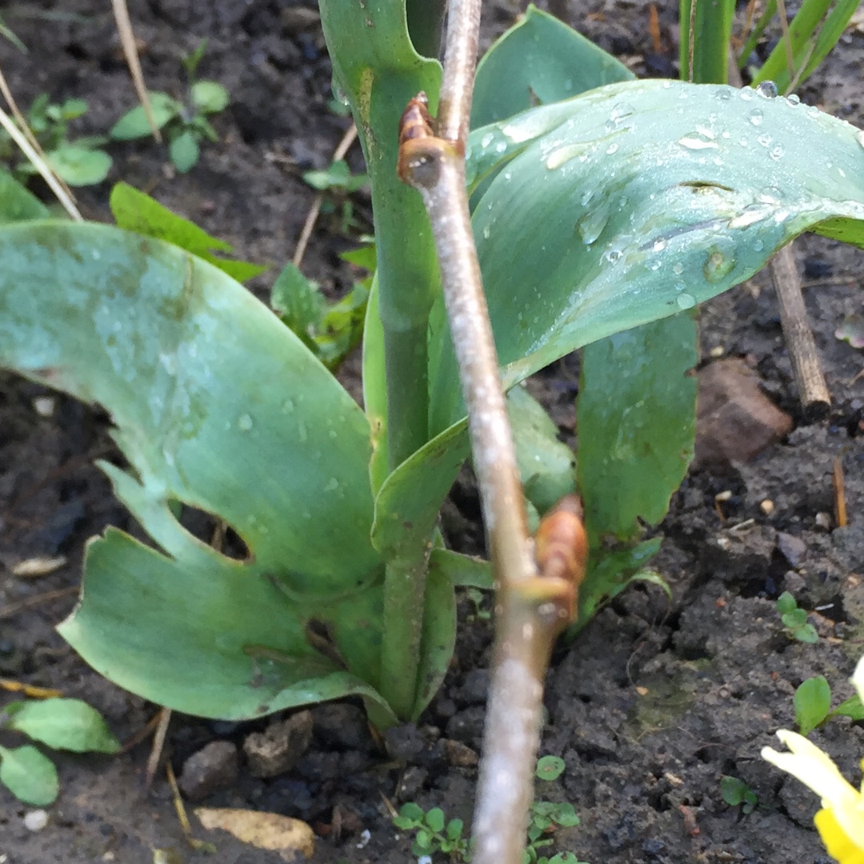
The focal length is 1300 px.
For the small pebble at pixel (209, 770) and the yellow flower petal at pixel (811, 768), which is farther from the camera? the small pebble
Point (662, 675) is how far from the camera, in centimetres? 39.7 centimetres
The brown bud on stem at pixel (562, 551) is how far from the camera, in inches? 8.0 inches
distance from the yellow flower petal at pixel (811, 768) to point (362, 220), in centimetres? 34.0 centimetres
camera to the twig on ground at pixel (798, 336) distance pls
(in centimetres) 44.0 centimetres
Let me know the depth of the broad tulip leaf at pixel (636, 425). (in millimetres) 382 millimetres
